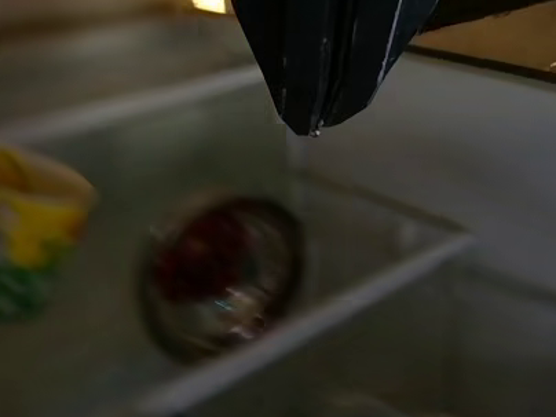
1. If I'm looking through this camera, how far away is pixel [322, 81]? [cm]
About 8.9 cm
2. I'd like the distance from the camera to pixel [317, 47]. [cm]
About 8.2 cm
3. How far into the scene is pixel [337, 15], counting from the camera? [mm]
About 77 mm
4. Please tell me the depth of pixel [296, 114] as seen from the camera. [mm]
About 98 mm
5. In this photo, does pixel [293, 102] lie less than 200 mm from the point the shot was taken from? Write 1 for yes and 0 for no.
1
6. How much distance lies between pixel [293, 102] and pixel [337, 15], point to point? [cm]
About 2.1 cm
